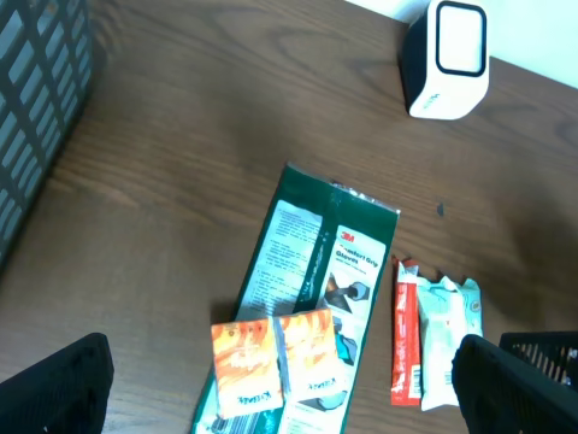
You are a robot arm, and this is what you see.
Q: By what amount is the spot at column 461, row 285 deeper than the spot at column 130, row 362?
a) 22.3 cm
b) 11.2 cm
c) 5.6 cm
A: b)
Q: Say which is nearer to the lens: the spot at column 128, row 414 or the spot at column 171, row 226.
a) the spot at column 128, row 414
b) the spot at column 171, row 226
A: a)
Q: In the actual world, the spot at column 171, row 226 is how far from the spot at column 102, row 265?
a) 7.2 cm
b) 4.7 cm
A: a)
Q: Of the two, the spot at column 482, row 240 and the spot at column 102, row 265, which is closest to the camera?
a) the spot at column 102, row 265
b) the spot at column 482, row 240
A: a)
Q: Let me check the distance from the spot at column 204, row 254 to the spot at column 130, row 362.
a) 4.6 cm
b) 18.4 cm
c) 7.3 cm
d) 11.6 cm
A: d)
Q: How far does the spot at column 128, row 414 sit from the spot at column 482, row 240?
a) 205.5 cm
b) 449.6 cm
c) 43.0 cm
d) 94.0 cm
A: c)
